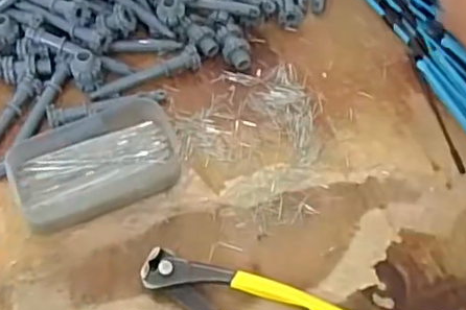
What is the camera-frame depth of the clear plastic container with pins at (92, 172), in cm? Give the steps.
Edge pixels: (13, 195), (174, 132)
True size across the line of sight ~ 12.8 cm
Size in the image = sqrt((174 - 13)**2 + (195 - 132)**2) = 173 px
Focal length ~ 620 px
Depth = focal length * true size / size in the image = 620 * 12.8 / 173 = 45.9 cm
